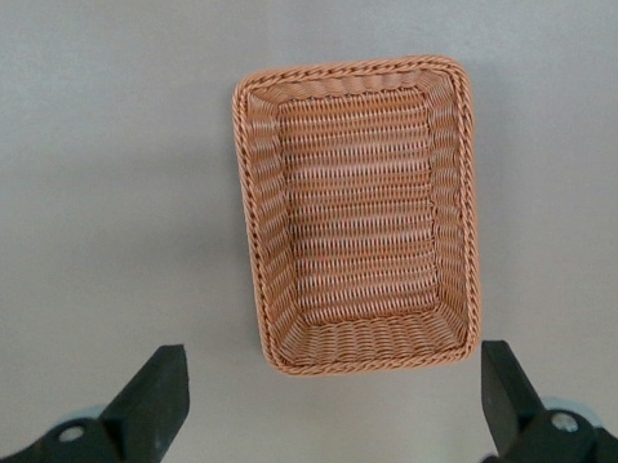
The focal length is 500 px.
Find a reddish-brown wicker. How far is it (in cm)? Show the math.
Pixel: (355, 151)
Endpoints: (348, 63), (376, 369)
Apparent size = √((376 − 348)² + (369 − 63)²) = 307 px
Physical size ≈ 34.1 cm
Depth = focal length × physical size / apparent size = 500 × 34.1 / 307 = 55.5 cm
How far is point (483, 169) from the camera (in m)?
0.585
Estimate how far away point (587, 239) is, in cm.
60.0
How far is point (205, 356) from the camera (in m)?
0.622
